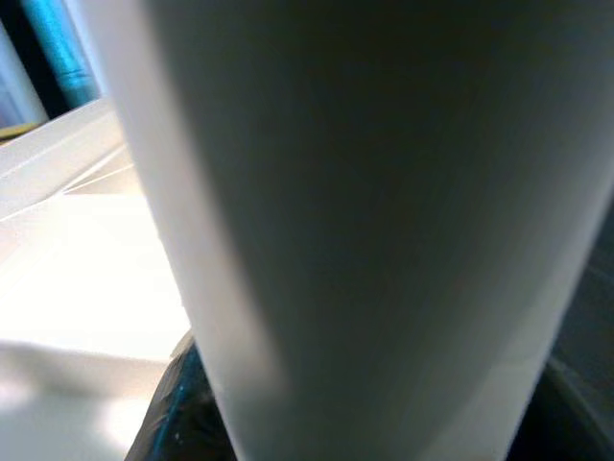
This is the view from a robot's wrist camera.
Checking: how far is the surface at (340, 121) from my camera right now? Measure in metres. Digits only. 0.042
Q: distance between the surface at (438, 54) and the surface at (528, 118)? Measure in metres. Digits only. 0.024
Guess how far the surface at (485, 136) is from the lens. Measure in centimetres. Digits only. 5.2
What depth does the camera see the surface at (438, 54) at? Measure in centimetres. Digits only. 4.2
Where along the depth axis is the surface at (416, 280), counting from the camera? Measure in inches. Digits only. 2.0
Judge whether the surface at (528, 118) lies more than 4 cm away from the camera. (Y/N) Y
